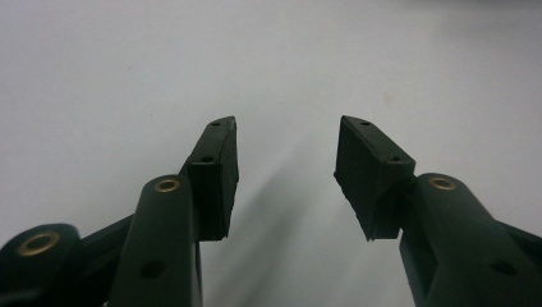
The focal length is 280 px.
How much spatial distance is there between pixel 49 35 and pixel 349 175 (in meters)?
0.191

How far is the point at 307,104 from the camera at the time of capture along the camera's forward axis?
15.9 centimetres

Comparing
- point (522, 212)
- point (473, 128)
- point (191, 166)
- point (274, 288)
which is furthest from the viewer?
point (473, 128)

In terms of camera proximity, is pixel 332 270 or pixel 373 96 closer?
pixel 332 270

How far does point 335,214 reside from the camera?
0.421ft

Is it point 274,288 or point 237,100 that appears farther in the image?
point 237,100

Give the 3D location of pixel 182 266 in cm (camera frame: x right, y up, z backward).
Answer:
(-1.7, -2.1, -5.1)

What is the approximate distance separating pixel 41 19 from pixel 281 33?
0.150 metres

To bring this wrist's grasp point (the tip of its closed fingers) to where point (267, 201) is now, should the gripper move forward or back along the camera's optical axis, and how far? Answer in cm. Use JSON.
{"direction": "forward", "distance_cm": 2.0}

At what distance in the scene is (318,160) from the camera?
0.141 metres

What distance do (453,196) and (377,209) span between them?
20 mm

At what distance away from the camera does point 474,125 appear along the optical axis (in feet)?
0.541

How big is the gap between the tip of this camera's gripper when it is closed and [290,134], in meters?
0.040

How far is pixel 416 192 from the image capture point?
0.239 feet

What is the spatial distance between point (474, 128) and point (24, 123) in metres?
0.243

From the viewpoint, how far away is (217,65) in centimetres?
16.6

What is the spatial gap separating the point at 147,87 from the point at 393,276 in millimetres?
154

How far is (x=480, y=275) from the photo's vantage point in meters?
0.049

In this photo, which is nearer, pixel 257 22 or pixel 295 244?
pixel 295 244

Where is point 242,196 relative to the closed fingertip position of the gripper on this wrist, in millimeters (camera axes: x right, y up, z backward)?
(-18, -24, -20)

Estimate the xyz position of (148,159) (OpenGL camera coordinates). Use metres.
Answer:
(-0.058, -0.003, -0.131)

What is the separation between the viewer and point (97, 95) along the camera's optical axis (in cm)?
14.7

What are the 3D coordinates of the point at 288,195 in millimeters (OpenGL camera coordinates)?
(8, -19, -130)

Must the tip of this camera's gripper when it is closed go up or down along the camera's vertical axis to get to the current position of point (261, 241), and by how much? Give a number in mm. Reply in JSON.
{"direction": "down", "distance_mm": 42}

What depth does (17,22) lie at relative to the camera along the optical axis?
0.167m

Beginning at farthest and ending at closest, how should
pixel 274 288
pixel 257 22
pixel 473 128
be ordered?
pixel 257 22, pixel 473 128, pixel 274 288

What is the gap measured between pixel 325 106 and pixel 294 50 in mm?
48
